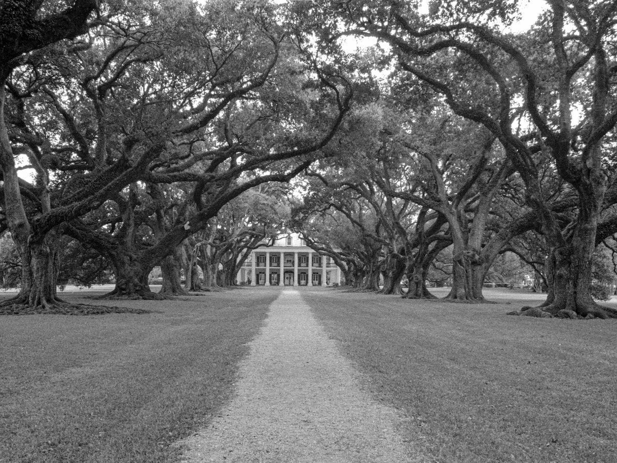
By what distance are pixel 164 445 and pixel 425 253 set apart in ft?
88.3

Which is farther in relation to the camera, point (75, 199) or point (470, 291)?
point (470, 291)

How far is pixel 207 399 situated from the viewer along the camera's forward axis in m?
4.76

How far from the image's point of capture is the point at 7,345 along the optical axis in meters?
7.83

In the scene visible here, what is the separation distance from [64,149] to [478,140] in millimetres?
18214

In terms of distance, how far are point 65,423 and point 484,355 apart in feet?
20.9

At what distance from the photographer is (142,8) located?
13.3m

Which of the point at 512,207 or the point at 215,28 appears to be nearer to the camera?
the point at 215,28

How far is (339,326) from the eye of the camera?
37.7ft

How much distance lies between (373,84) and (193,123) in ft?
25.0

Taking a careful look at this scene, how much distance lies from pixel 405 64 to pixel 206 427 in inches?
506

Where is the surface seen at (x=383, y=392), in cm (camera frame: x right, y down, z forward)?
(87, 188, 514)

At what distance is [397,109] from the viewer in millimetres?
17029

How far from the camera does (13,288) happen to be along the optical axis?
141ft

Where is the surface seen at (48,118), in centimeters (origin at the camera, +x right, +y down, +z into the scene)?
(-1115, -486, 1840)

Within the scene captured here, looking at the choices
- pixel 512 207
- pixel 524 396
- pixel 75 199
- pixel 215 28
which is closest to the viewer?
pixel 524 396

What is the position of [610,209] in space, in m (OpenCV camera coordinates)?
(14.92, -1.09, 22.23)

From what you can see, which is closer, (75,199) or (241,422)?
(241,422)

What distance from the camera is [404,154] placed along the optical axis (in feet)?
76.0

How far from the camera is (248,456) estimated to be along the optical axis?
11.0 feet

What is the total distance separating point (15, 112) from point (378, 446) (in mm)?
18514

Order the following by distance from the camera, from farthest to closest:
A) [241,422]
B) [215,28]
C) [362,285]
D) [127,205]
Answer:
[362,285] → [127,205] → [215,28] → [241,422]

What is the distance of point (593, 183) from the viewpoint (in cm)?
1383
